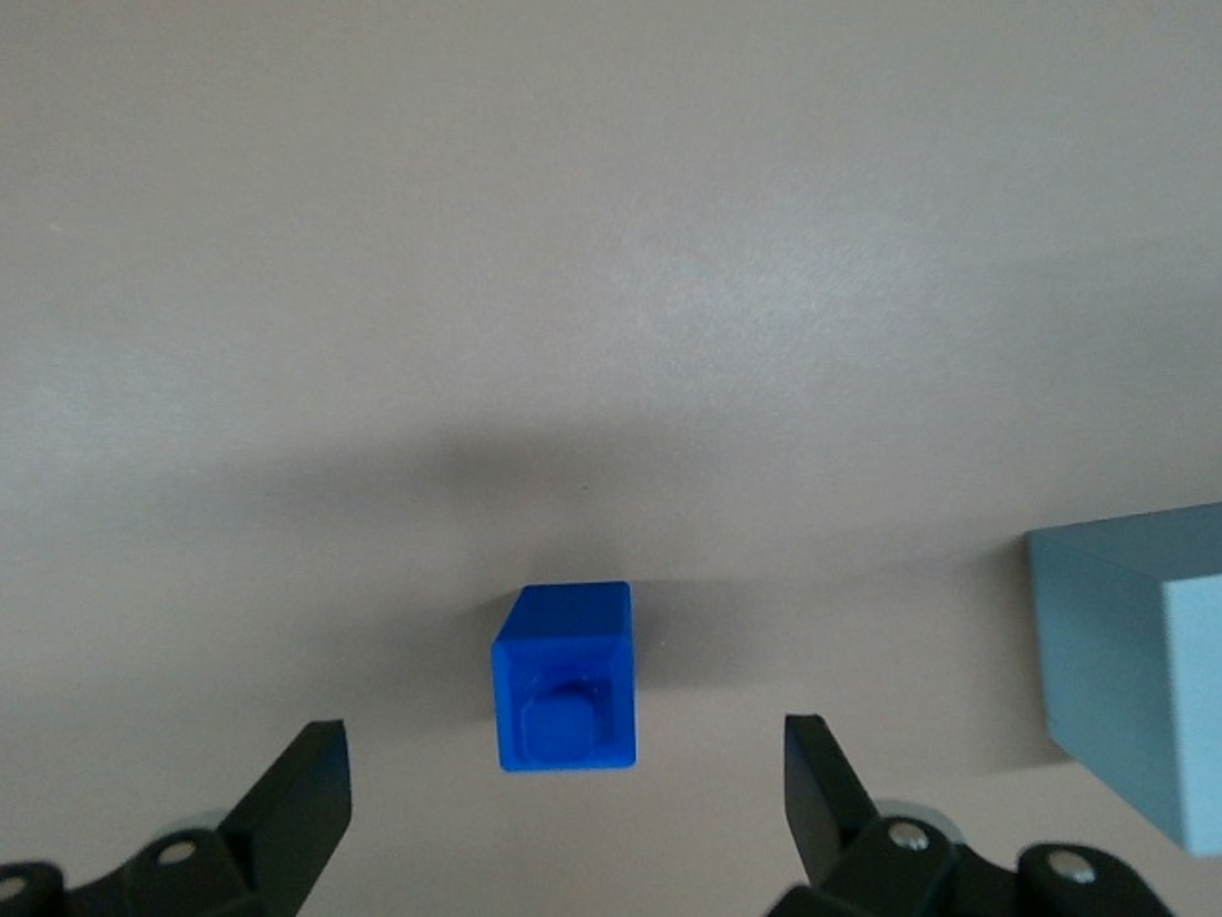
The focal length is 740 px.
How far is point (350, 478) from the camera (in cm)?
30.7
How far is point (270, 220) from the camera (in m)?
0.295
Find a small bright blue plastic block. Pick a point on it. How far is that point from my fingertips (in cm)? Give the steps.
Where the fingertips would meet: pixel (573, 712), depth ≈ 15.5 cm
Small bright blue plastic block: pixel (562, 648), depth ≈ 24.4 cm
Forward = object depth - fingertip depth = 24.4 - 15.5 = 8.9 cm
Right of the fingertips ≈ -0.9 cm
Down from the fingertips ≈ 0.9 cm
Distance = sqrt(forward^2 + right^2 + down^2) = sqrt(8.9^2 + (-0.9)^2 + 0.9^2) = 9.0 cm
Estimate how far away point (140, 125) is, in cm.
29.1
